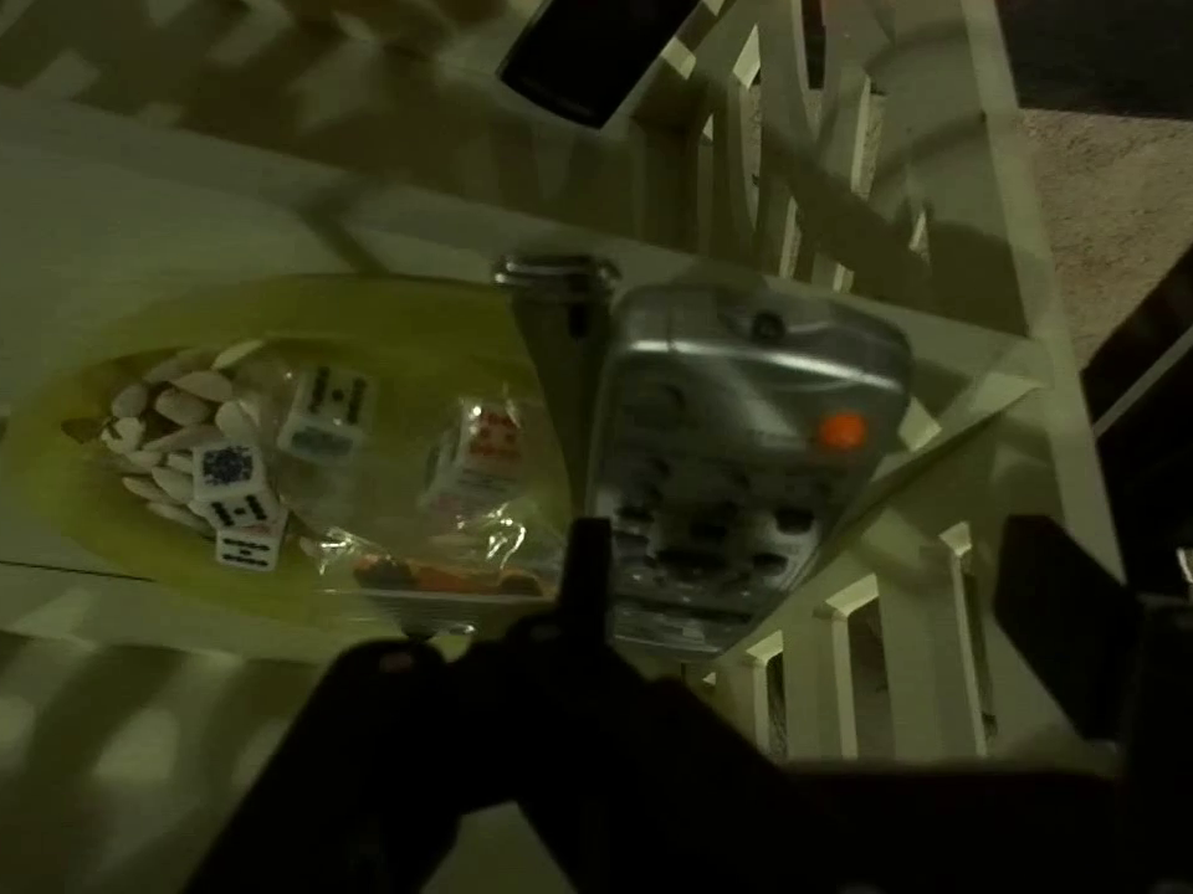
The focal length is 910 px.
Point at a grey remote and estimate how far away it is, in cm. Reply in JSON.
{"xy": [731, 460], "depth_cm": 15.1}
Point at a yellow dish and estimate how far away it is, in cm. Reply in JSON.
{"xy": [128, 545], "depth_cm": 24.7}
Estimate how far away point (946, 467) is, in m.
0.229
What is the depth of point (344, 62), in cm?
48.1
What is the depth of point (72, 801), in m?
0.307
